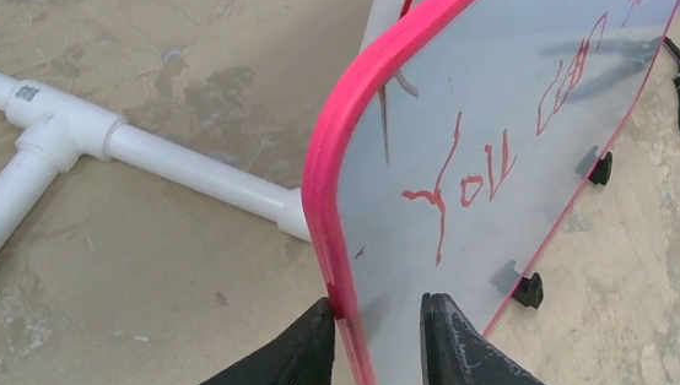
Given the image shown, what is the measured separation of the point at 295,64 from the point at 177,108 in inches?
4.12

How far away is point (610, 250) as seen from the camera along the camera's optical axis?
0.436 m

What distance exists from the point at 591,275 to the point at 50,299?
15.71 inches

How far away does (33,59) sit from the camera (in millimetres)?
428

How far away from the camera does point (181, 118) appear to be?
16.72 inches

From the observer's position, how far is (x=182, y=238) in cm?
38.2

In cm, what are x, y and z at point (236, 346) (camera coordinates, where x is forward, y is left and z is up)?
(35.6, 6.7, -10.2)

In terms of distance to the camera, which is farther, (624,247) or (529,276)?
(624,247)

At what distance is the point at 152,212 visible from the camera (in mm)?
388

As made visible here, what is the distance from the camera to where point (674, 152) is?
500 millimetres

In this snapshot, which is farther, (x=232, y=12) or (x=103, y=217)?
(x=232, y=12)

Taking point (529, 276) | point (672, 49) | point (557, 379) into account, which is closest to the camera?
point (557, 379)

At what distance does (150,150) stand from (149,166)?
0.46 inches

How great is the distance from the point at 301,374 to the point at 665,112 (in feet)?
1.855

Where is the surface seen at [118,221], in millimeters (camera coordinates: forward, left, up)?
(381, 149, -20)

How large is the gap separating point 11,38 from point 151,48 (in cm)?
9.5

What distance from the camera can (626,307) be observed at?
1.358 feet

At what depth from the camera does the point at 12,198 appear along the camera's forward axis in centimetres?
35.4

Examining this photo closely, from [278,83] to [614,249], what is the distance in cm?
32.5

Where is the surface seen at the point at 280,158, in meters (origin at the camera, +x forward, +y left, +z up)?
(0.423, 0.045, 0.026)

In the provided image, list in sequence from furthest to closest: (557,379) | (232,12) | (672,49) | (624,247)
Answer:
(672,49)
(232,12)
(624,247)
(557,379)

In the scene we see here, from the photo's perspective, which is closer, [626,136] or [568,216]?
[568,216]

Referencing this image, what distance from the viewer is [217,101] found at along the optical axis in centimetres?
43.7
